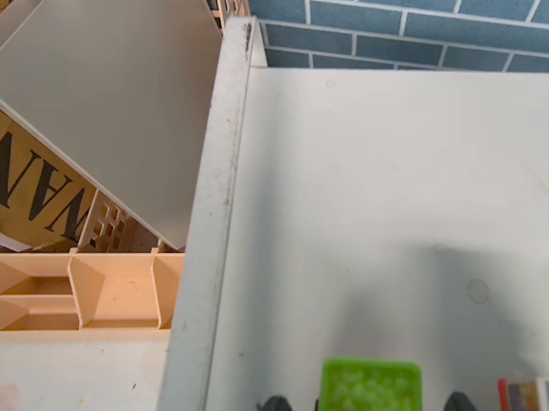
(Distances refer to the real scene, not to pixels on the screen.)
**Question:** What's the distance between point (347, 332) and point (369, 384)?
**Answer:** 3.5 cm

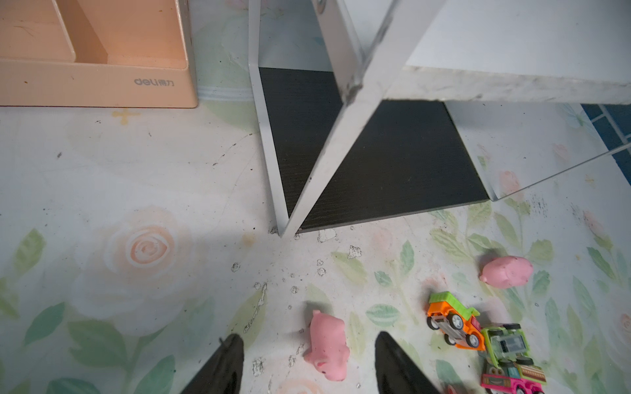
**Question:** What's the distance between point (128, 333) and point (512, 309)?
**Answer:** 38.6 cm

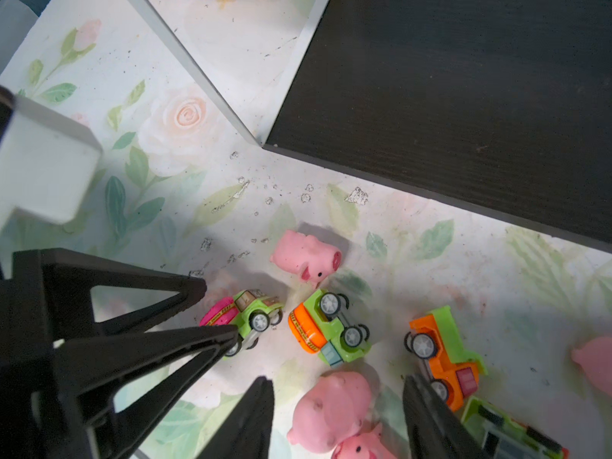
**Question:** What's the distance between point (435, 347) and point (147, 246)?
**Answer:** 24.1 cm

